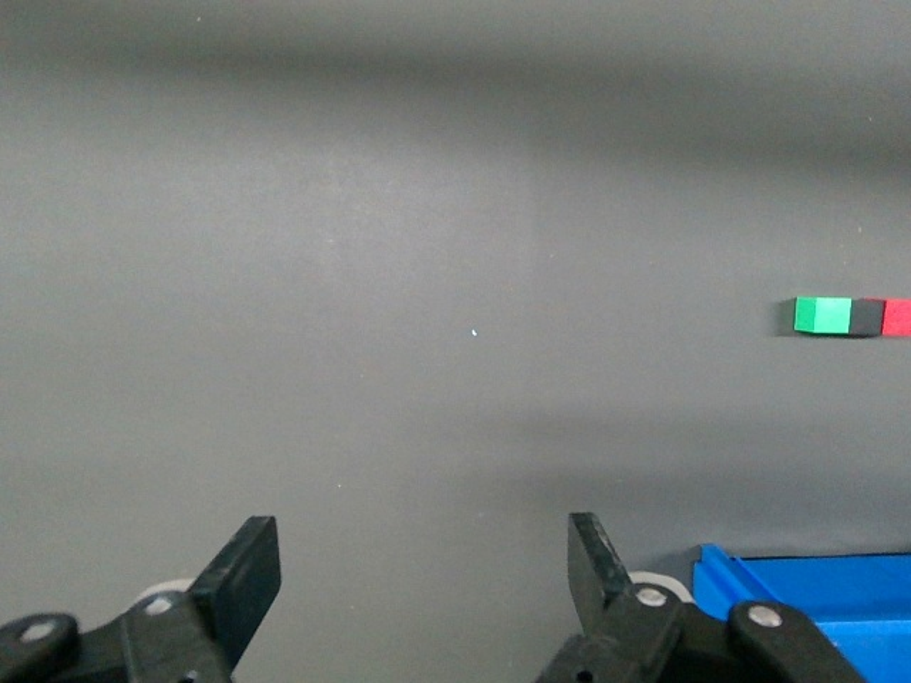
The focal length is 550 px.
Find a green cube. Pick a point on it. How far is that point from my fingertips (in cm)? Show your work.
Where the fingertips would meet: pixel (425, 556), depth ~ 16.4 cm
Green cube: pixel (817, 313), depth ~ 56.0 cm
Ahead = object depth - fingertip depth = 56.0 - 16.4 = 39.6 cm
Right of the fingertips ~ 37.7 cm
Down from the fingertips ~ -9.7 cm
Straight-line distance = sqrt(ahead**2 + right**2 + down**2) = sqrt(39.6**2 + 37.7**2 + (-9.7)**2) = 55.5 cm
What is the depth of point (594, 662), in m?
0.08
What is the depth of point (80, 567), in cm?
61.0
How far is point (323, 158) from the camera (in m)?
0.57
